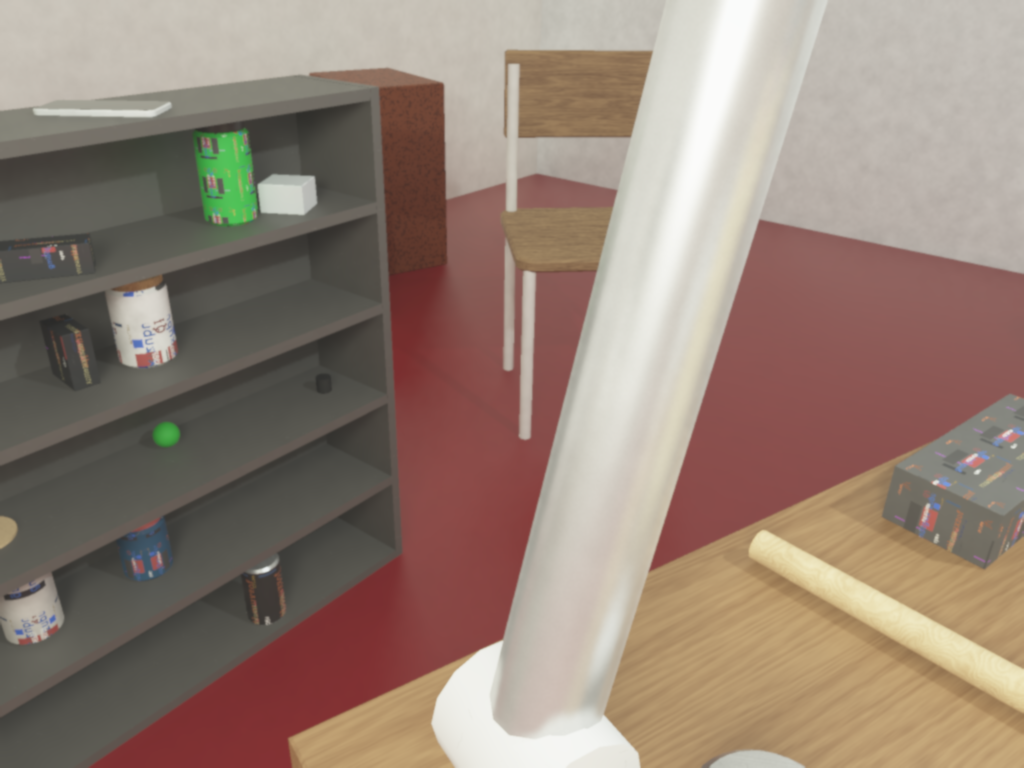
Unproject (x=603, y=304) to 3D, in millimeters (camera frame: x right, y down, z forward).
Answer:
(33, -29, 310)

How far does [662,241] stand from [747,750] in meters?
0.23

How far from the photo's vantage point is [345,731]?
524 mm

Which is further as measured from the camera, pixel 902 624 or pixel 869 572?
pixel 869 572

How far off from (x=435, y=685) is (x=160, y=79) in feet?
8.98

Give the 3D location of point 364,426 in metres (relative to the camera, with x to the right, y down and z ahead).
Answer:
(-0.275, 0.079, 1.600)

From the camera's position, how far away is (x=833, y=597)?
2.028 feet

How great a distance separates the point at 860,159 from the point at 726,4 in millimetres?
3561

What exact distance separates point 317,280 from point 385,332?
0.17 meters

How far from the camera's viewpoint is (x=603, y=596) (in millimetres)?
337

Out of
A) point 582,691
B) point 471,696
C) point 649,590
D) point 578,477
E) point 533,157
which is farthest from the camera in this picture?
point 533,157

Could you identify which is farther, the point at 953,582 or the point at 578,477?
the point at 953,582

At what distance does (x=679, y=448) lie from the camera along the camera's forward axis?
32.4 cm

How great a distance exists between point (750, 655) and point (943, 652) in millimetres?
124

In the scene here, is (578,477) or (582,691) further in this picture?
(582,691)

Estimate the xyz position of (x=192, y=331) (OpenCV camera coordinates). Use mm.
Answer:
(-495, -81, 1327)

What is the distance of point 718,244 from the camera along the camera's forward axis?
291 mm

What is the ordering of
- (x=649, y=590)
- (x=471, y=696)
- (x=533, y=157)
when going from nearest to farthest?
(x=471, y=696)
(x=649, y=590)
(x=533, y=157)

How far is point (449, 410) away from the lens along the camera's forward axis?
222.0 cm

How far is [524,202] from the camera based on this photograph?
400.1 cm

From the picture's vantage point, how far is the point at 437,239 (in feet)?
10.34

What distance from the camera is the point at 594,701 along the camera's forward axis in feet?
1.18

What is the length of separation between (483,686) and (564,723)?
0.05m
